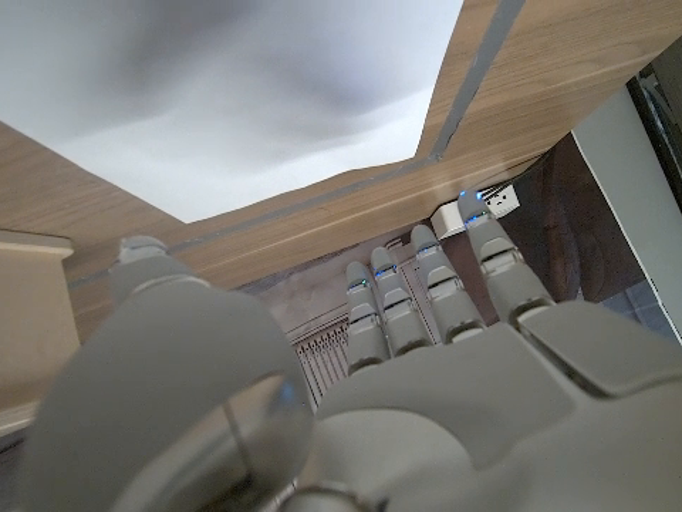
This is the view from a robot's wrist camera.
- Q: distance between the point at (x=394, y=108) and the point at (x=425, y=44), in inches? Leave out the unit.
= 2.0
- quick check: the point at (x=13, y=145) or the point at (x=394, y=108) closer to cam?
= point at (x=13, y=145)
- Please report the distance between the lens and the point at (x=392, y=138). (in inches) Leave out the unit.
= 10.7
- which of the point at (x=425, y=44) and the point at (x=328, y=283) does the camera see from farther away
= point at (x=328, y=283)
- Tell me if the point at (x=351, y=67) is nearer to the camera than 20 inches. Yes or no?
= yes
